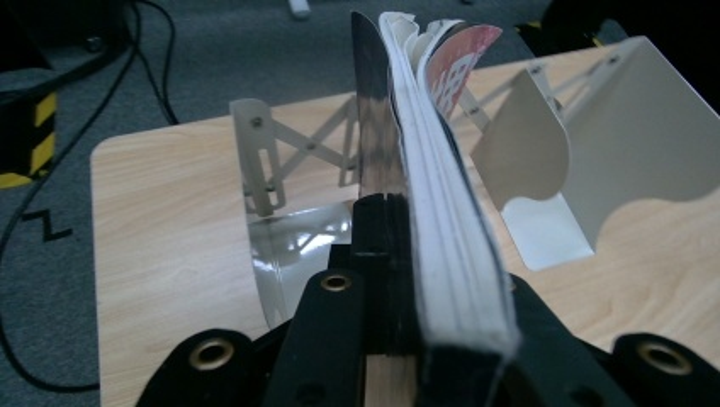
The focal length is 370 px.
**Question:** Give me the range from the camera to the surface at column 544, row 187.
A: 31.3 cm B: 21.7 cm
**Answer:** A

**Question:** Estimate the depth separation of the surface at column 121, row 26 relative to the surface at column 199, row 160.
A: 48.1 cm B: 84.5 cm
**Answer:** B

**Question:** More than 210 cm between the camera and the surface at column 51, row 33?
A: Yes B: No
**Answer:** B

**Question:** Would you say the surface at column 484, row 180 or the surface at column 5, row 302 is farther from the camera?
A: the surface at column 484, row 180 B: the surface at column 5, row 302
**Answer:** B

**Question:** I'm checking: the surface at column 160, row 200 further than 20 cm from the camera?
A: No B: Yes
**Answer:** B

